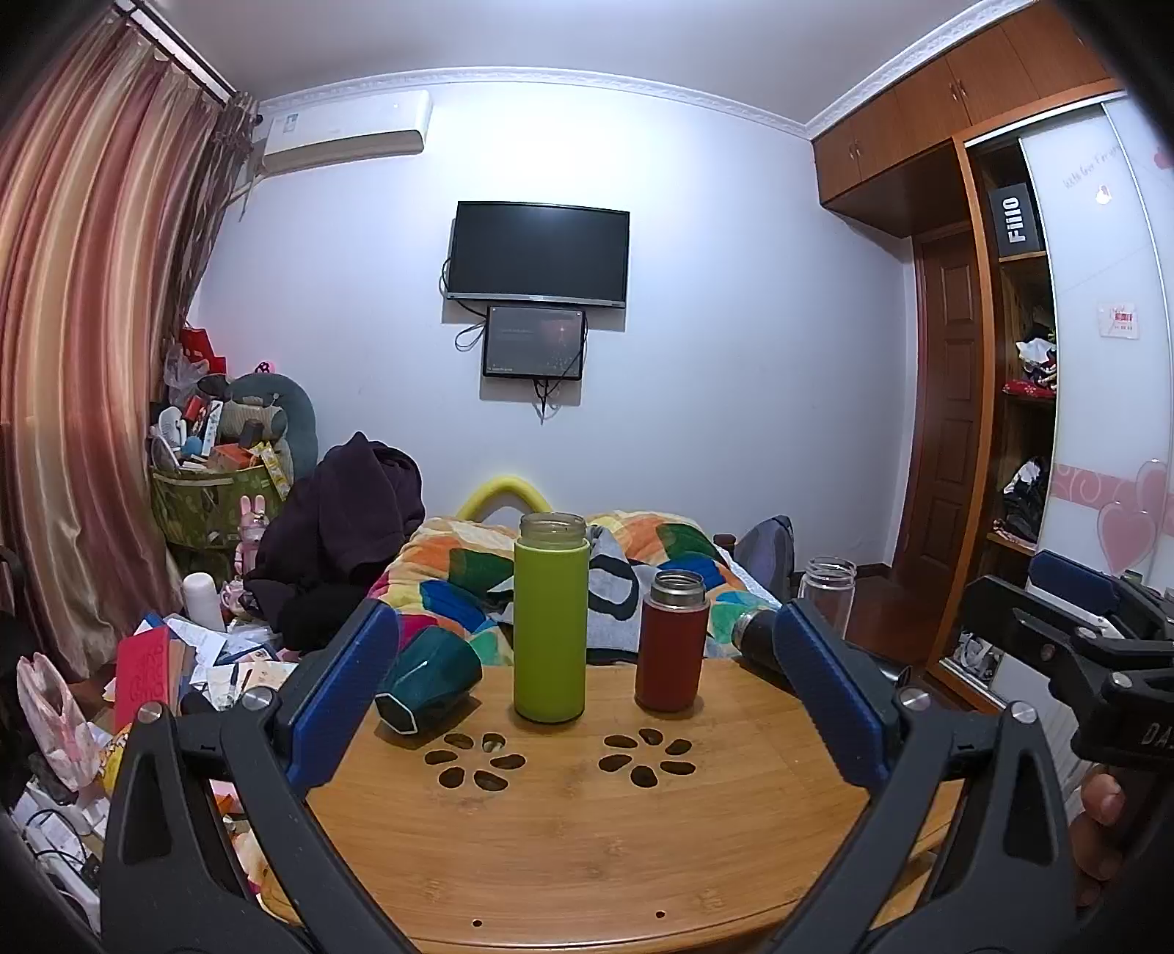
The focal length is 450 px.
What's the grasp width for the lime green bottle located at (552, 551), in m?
About 0.060 m.
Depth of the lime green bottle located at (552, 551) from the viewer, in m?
Around 0.340 m.
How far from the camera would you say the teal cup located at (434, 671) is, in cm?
That's 33.0 cm.
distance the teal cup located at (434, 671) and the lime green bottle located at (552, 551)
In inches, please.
Best guess: 5.6 in.
